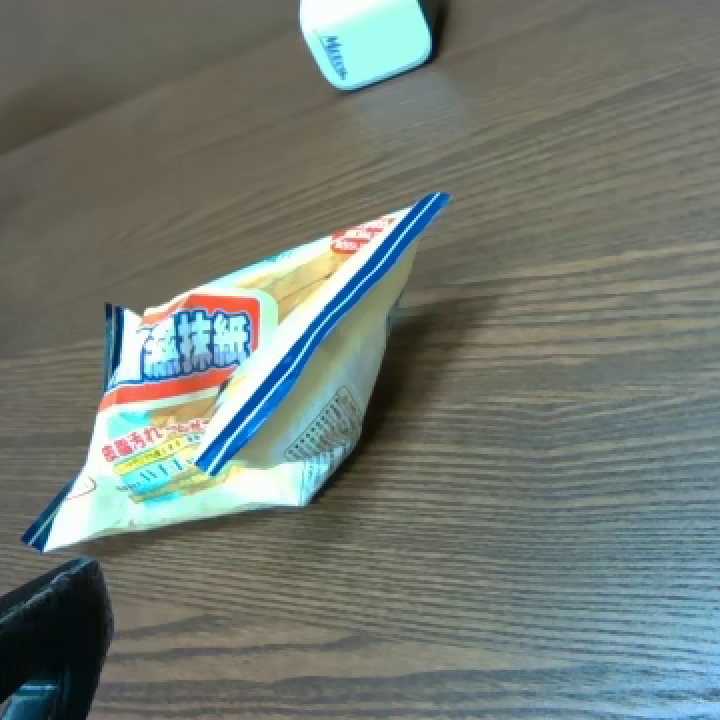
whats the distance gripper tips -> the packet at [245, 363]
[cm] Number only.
16.7
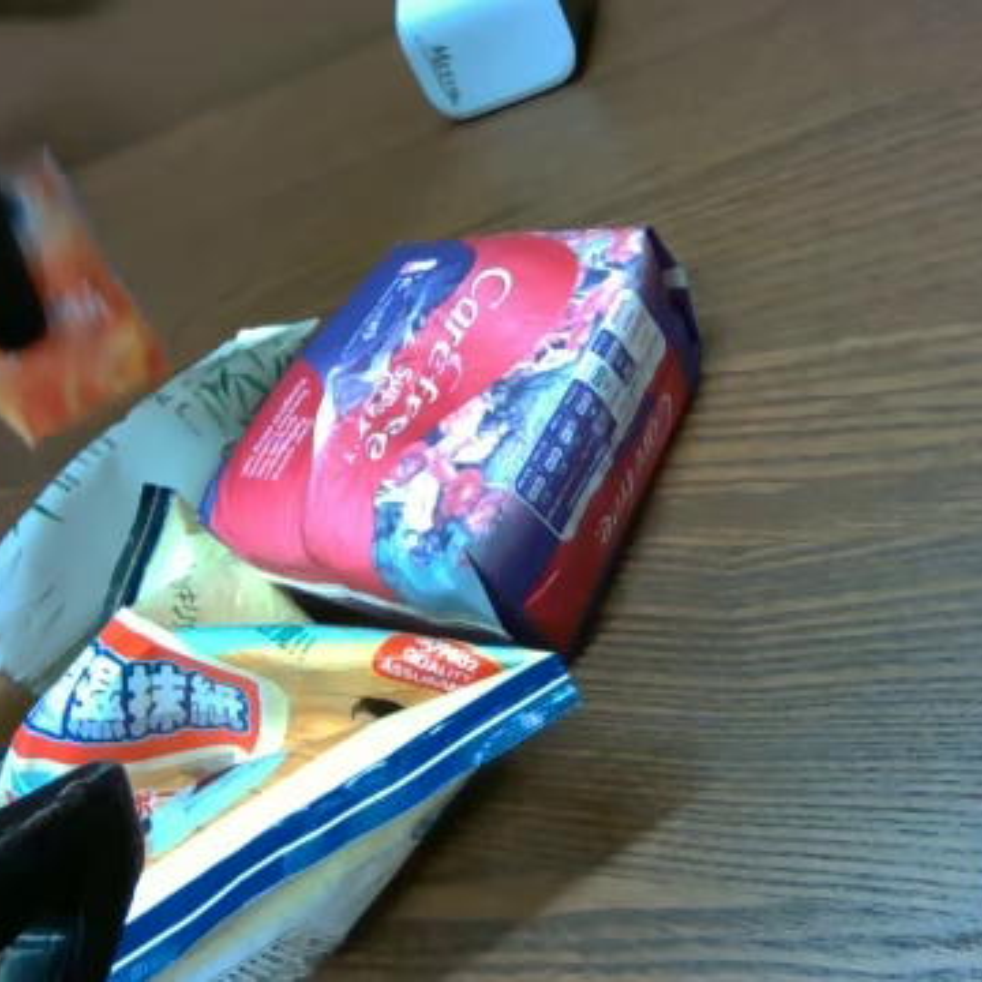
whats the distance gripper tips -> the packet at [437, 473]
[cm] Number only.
14.7
